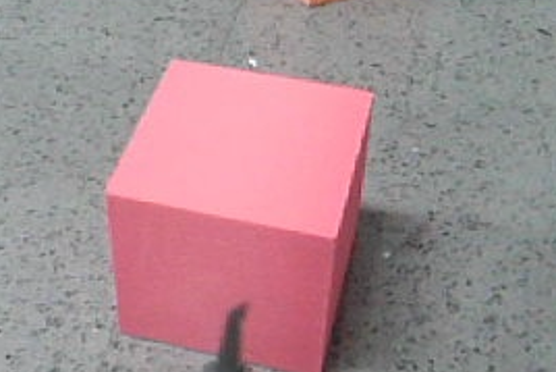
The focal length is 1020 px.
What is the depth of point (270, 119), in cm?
28.6
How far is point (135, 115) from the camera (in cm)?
38.1
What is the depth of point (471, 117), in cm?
37.6
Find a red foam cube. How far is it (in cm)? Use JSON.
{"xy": [235, 186], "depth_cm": 26.7}
